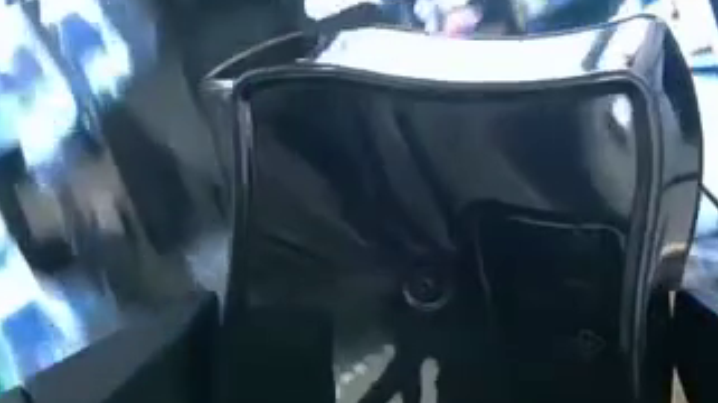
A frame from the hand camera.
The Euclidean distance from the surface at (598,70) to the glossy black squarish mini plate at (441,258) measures 3 centimetres.
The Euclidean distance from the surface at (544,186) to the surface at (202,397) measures 5 centimetres.
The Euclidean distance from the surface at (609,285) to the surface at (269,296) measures 4 centimetres.
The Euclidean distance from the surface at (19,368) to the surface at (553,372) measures 310 centimetres.
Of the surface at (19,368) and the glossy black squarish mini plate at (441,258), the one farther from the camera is the surface at (19,368).
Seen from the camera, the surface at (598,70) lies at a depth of 9 centimetres.
